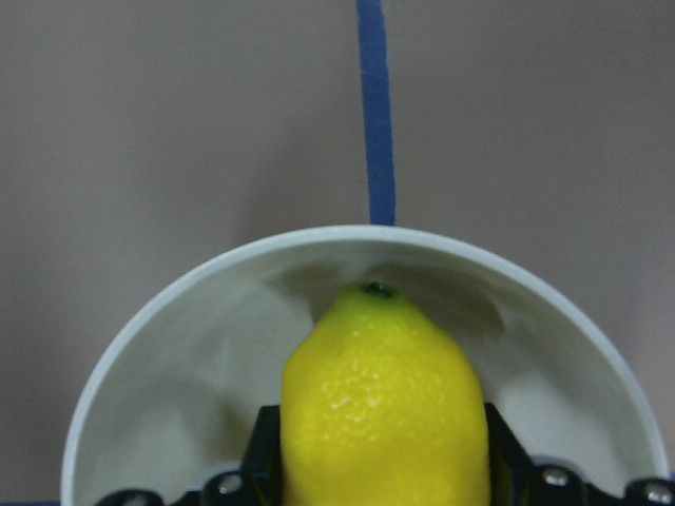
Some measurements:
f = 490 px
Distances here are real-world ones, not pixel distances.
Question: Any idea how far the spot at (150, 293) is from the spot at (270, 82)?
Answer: about 3.7 in

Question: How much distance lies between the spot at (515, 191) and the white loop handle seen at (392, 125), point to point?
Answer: There isn't a white loop handle in this view.

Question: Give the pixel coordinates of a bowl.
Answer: (180, 364)

